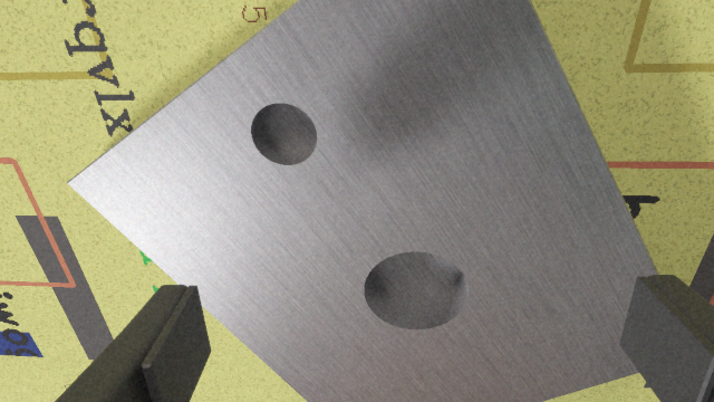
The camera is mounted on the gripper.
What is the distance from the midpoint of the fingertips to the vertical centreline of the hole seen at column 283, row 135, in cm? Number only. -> 5.1
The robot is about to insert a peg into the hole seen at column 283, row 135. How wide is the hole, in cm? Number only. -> 1.9
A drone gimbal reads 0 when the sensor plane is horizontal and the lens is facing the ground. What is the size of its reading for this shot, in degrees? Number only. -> 32
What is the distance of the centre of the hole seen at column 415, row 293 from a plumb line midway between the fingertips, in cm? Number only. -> 2.3
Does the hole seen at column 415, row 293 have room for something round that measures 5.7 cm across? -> no
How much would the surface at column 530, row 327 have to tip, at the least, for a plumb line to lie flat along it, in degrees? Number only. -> 90
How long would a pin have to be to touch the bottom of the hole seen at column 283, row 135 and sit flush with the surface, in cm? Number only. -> 1.0
